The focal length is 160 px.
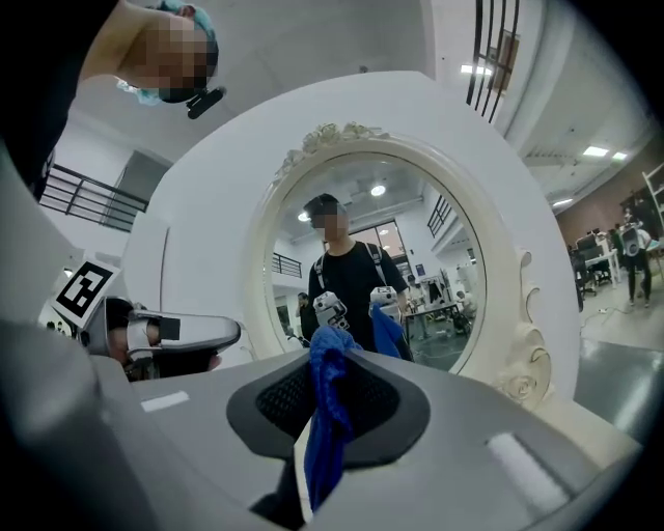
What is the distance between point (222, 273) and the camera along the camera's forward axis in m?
0.446

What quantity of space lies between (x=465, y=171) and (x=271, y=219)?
1.441 ft

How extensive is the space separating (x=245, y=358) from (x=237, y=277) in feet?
0.744

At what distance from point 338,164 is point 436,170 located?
0.244 meters

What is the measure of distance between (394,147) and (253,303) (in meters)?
0.467

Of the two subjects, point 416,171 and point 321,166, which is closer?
point 416,171

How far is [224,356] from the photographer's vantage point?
0.389 metres

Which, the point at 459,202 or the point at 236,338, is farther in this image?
the point at 459,202

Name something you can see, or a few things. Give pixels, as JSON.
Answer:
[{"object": "blue cloth", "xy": [326, 421]}]

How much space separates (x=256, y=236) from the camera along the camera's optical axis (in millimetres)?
358

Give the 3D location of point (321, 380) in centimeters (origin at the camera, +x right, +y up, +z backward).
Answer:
(-0.6, -6.5, -8.2)

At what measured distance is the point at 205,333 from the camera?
0.400 ft

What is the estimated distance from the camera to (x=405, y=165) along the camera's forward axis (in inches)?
11.61

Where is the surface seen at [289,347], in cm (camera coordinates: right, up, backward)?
(-9.7, -18.0, -33.4)

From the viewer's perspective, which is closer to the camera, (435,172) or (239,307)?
(435,172)

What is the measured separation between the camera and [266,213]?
364mm

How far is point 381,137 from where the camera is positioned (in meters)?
0.280

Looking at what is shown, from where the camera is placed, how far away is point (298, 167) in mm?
356
